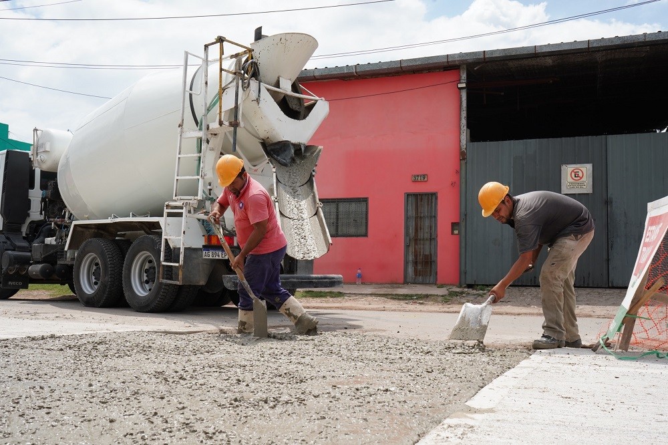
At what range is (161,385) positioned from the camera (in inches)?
151

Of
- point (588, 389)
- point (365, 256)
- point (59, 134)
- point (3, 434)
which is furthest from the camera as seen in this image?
point (365, 256)

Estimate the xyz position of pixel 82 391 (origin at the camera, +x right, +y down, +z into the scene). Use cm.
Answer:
(-142, 95, 369)

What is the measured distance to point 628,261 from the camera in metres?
14.1

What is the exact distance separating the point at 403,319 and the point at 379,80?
8693 mm

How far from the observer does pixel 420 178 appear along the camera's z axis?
52.7 feet

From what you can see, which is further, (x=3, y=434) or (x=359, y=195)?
(x=359, y=195)

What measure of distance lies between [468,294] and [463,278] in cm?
105

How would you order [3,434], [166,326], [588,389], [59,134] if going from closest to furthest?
[3,434] → [588,389] → [166,326] → [59,134]

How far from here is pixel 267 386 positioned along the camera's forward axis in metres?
3.86

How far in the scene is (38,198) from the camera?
44.2 feet

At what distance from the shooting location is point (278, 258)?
6.52 metres

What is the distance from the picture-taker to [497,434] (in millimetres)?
2943

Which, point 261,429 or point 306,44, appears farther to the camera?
point 306,44

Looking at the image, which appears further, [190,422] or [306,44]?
[306,44]

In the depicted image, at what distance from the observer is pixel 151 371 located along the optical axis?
4.25 m

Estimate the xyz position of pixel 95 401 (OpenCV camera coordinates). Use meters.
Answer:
(-1.26, 0.95, 3.46)

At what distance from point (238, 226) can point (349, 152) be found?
35.1 ft

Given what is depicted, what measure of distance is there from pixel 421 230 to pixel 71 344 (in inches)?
450

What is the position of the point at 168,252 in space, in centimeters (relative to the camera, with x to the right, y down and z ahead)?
(-231, 42, 910)

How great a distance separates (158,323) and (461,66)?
10.4m

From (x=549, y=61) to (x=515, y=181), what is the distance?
9.48ft

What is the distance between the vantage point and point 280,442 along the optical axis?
2830 mm
